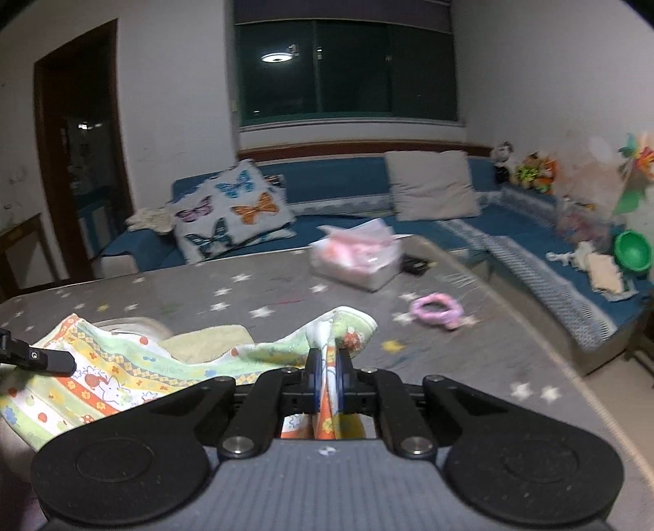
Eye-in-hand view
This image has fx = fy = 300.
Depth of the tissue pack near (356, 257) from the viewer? 1.5 ft.
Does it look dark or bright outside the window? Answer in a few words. It looks dark
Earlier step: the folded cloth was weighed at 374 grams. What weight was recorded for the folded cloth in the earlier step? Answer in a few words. 374 grams
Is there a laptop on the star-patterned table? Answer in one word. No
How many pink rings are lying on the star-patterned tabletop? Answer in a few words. One pink ring
